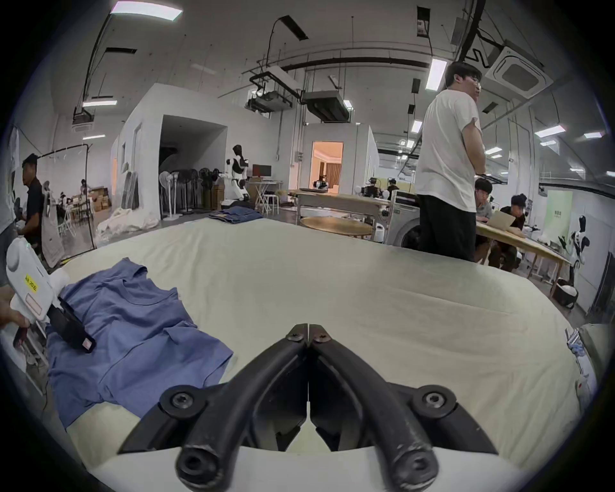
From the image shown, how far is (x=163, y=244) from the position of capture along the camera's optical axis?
0.548 meters

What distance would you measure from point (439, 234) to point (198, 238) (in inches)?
45.80

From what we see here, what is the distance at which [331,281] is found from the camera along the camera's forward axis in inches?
18.05

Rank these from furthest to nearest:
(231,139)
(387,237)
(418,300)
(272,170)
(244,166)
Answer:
(272,170) > (231,139) > (244,166) > (387,237) > (418,300)

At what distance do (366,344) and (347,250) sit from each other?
1.541 feet

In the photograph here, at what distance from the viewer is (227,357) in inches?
8.33

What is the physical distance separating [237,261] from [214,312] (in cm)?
22.4

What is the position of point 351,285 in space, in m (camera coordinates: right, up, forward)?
(0.111, -0.100, 0.443)

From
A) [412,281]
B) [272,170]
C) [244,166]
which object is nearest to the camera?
[412,281]

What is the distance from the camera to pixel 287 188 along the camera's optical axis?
234.25 inches

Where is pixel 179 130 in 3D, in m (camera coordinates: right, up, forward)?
(-3.449, 3.135, 3.461)

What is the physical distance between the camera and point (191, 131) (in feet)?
12.497

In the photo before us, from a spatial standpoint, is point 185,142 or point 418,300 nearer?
point 418,300

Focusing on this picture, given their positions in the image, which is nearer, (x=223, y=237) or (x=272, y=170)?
(x=223, y=237)

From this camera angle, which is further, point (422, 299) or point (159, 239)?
point (159, 239)

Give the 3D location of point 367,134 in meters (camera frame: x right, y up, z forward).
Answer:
(2.029, 3.740, 5.167)

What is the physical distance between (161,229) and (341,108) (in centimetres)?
577.9

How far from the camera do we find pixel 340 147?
19.231 ft

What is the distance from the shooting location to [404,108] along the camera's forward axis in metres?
6.099

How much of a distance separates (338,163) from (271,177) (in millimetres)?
2526

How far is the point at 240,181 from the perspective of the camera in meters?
3.530

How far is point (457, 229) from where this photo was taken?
71.8cm

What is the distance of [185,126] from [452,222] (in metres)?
5.529
